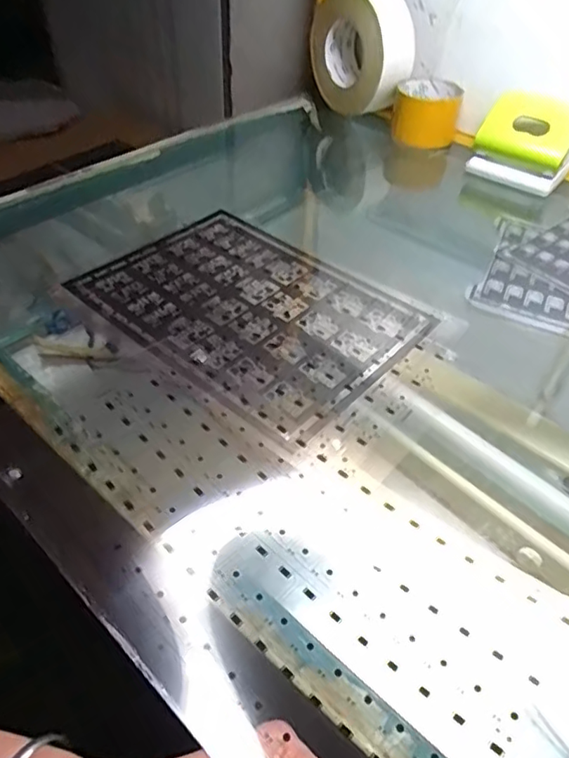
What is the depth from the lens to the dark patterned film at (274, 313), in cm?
44.6
